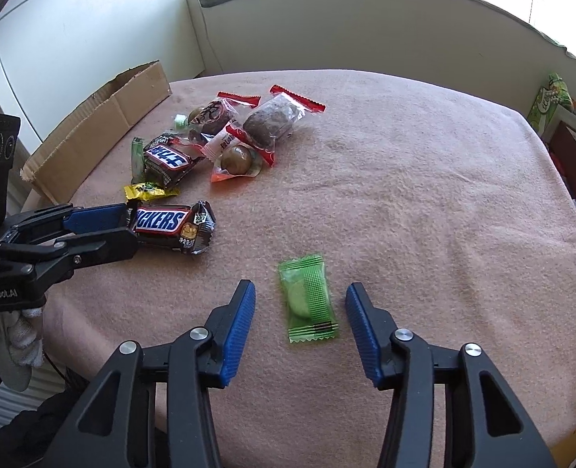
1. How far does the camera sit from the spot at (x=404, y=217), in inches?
~5.7 inches
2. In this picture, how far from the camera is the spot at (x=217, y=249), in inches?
~5.9 inches
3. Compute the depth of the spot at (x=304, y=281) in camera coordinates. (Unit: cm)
~12.5 centimetres
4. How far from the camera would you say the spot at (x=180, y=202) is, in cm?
~17.9 centimetres
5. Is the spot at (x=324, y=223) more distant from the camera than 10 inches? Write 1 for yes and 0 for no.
0
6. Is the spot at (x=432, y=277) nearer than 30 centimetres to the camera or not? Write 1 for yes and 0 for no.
1
